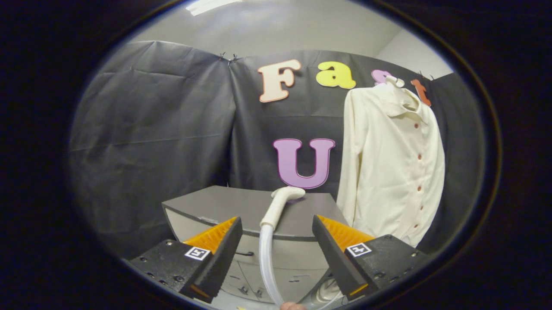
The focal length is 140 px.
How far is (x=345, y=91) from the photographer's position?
0.62 meters

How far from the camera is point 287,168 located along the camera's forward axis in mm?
749

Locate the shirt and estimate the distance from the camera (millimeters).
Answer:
(394,163), 259 millimeters

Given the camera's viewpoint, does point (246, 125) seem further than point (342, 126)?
Yes

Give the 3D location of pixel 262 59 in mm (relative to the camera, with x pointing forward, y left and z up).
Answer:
(684, 107, 762)

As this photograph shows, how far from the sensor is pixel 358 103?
0.29m

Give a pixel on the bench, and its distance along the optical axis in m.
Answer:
(241, 206), 0.384 m

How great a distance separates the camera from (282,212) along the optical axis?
351 mm

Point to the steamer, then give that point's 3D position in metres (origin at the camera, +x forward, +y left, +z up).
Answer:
[276, 206], at (0.314, 0.007, -0.124)

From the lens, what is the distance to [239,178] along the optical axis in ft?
2.32

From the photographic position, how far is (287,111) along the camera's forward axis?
0.70m

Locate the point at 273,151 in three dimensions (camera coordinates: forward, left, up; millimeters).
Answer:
(749, 30, 58)

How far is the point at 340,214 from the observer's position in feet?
1.05

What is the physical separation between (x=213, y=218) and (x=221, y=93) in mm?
719

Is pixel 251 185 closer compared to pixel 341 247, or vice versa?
pixel 341 247

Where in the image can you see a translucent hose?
(266, 263)

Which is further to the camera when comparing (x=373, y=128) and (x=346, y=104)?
(x=346, y=104)

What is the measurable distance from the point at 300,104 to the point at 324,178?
45.8cm

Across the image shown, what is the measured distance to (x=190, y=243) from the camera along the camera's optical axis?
7.7 centimetres

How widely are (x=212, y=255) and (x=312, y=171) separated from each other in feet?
2.28

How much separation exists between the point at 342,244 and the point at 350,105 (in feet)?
1.18
